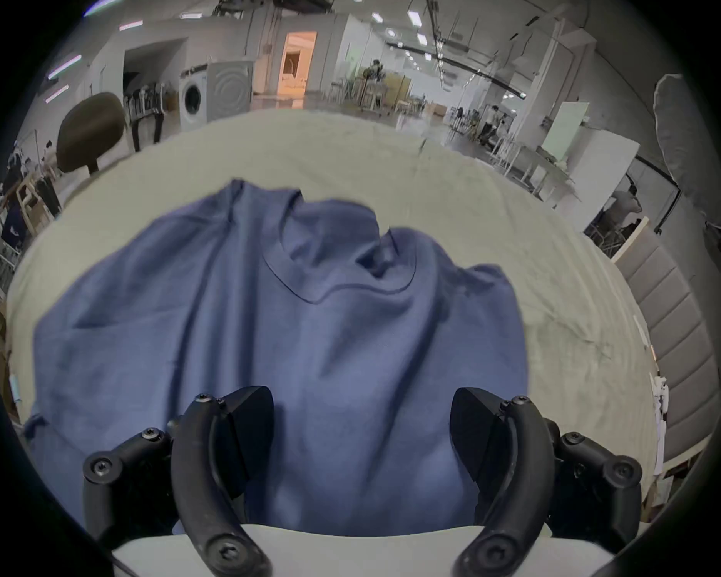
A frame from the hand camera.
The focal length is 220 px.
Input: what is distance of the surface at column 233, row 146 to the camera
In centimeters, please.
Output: around 34.4 centimeters
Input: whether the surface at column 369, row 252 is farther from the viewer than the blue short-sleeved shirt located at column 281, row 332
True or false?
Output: true
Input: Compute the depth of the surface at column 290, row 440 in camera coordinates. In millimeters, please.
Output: around 102 millimeters
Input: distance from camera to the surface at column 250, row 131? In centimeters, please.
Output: around 42.6 centimeters
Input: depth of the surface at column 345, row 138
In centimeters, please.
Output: around 45.6 centimeters
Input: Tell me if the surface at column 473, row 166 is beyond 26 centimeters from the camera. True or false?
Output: true
